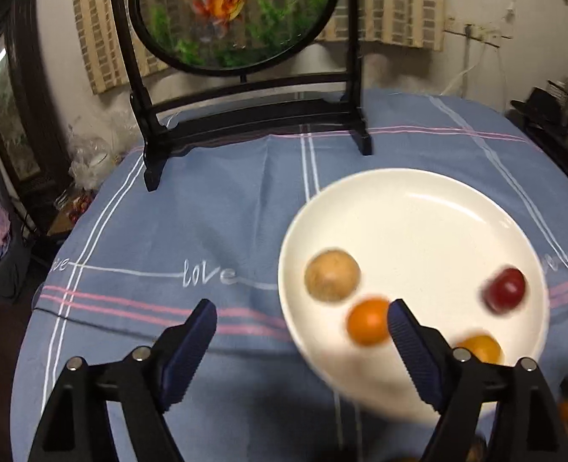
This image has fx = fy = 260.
How much farther away does the spot at column 389, row 138 sit than the spot at column 520, row 224, in mm? Roughly is fine.
Answer:
approximately 151 millimetres
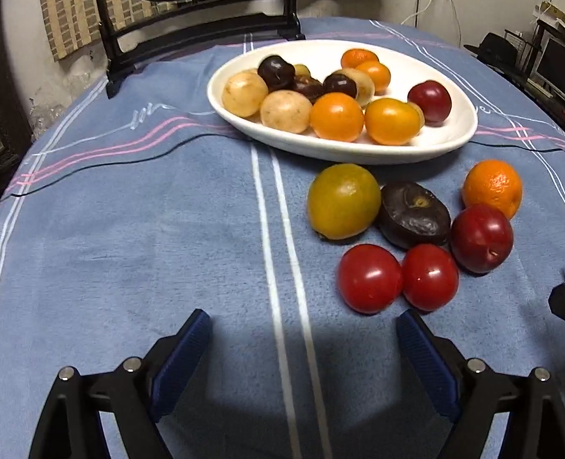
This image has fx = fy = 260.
How much farther away does the spot at column 195, row 112 sit than the spot at column 248, row 454, in mm? Roughly is fine.
Answer:
approximately 159 millimetres
